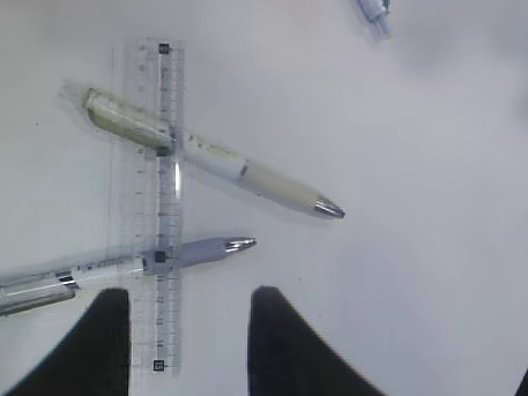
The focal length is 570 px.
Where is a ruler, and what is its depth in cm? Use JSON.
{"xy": [147, 176], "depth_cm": 27.7}
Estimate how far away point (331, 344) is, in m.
0.280
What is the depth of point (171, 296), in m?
0.274
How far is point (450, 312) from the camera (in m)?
0.284
